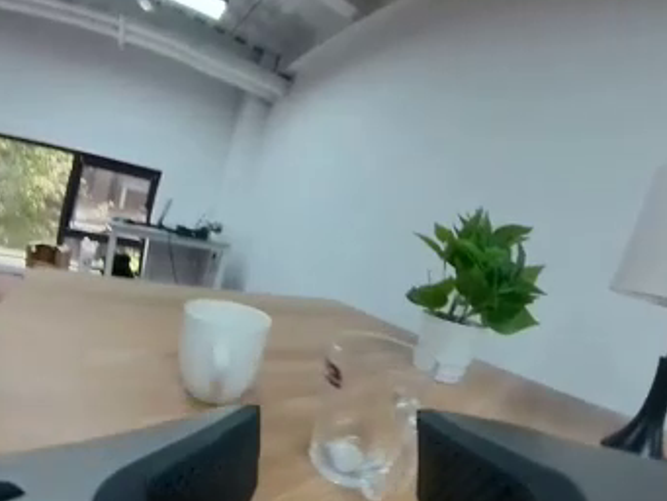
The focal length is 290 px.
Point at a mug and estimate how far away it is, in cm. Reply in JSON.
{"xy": [223, 335], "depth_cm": 22.6}
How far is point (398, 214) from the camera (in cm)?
149.5
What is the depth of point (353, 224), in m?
1.752
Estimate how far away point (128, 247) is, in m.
2.849
